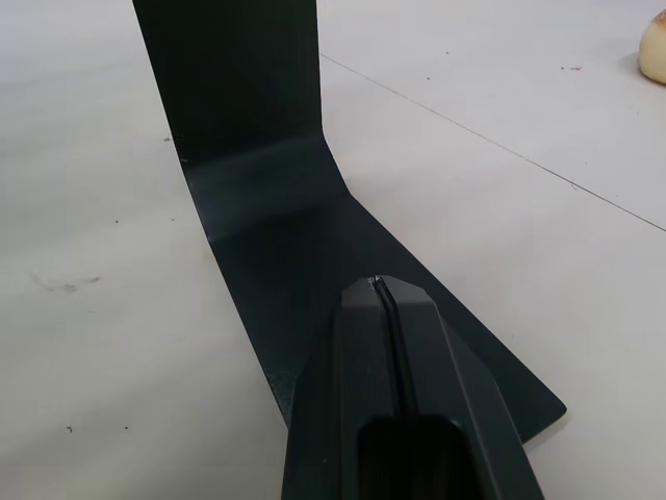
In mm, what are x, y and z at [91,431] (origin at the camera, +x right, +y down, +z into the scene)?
(-55, 41, 93)

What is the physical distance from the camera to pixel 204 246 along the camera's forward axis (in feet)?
0.446

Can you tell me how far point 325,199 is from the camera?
15.1 centimetres

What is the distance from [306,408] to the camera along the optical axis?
6.4 cm

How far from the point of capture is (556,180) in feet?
0.541

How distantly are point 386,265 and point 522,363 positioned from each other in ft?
0.150

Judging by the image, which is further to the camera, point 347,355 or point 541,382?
point 541,382

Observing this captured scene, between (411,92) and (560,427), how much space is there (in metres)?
0.189

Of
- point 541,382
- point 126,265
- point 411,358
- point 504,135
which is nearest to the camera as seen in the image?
point 411,358

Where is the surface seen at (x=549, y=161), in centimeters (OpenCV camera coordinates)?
(9.4, -3.8, 17.5)

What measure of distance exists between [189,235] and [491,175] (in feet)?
0.396

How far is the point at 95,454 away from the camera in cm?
9.0

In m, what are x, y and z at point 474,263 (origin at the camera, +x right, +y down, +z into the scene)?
(0.045, 0.004, 0.129)

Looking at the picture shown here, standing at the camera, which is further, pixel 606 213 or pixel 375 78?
pixel 375 78

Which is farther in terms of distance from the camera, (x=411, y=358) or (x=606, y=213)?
(x=606, y=213)

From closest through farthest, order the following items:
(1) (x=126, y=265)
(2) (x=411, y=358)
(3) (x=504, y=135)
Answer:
(2) (x=411, y=358) < (1) (x=126, y=265) < (3) (x=504, y=135)

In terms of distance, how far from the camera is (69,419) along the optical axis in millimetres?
95

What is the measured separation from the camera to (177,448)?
89 mm

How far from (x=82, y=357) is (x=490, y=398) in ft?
0.329

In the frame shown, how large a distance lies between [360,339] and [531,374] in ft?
0.181

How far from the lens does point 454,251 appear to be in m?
0.133

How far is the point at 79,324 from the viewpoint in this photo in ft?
0.379
